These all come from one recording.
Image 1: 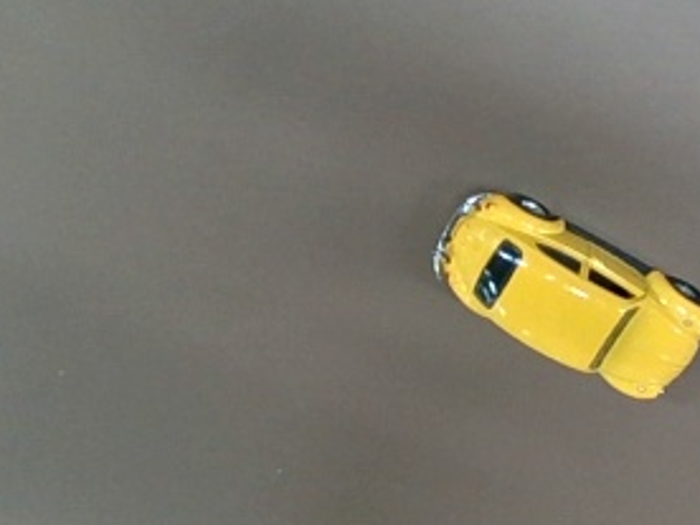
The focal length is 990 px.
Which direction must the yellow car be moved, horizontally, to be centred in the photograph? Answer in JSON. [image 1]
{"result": "left"}

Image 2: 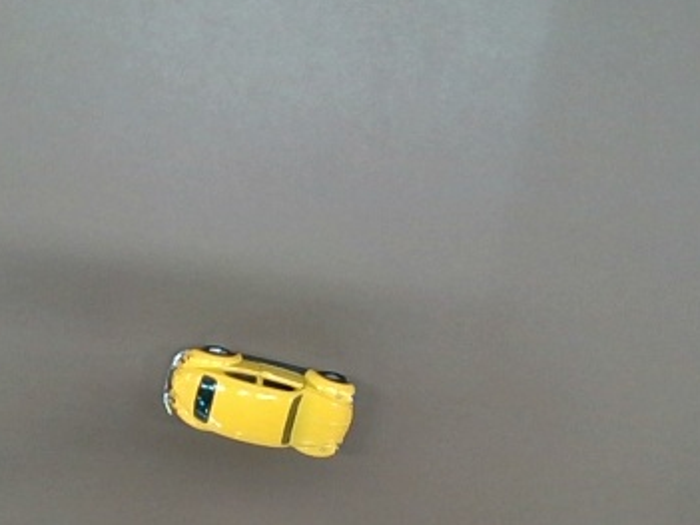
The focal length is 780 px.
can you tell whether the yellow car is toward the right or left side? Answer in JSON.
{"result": "left"}

